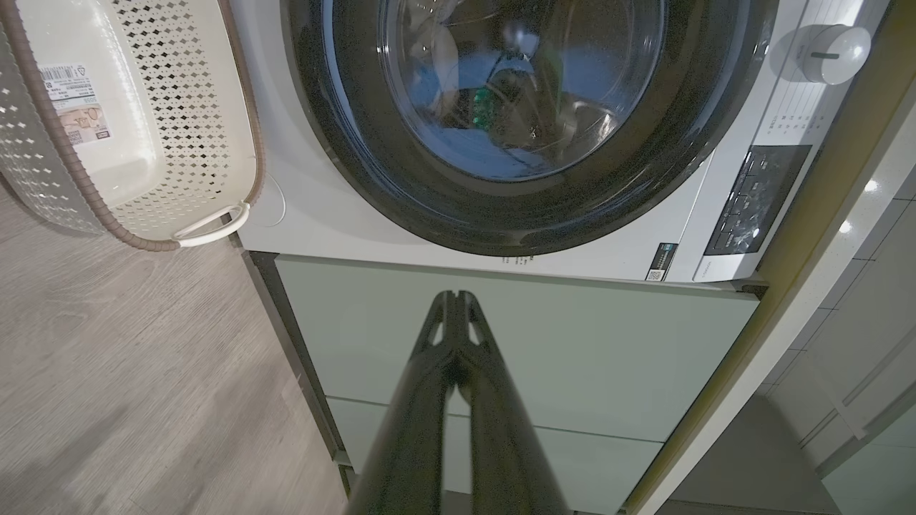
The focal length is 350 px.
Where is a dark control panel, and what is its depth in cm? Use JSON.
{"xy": [758, 200], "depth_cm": 41.7}
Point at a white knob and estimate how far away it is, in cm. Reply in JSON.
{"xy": [834, 53], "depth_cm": 32.2}
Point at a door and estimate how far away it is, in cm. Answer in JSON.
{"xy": [429, 214], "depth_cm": 46.3}
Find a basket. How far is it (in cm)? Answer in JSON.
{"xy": [179, 107], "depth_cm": 44.9}
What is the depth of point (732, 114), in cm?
33.2
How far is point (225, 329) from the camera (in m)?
0.626
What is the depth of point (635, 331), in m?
0.558
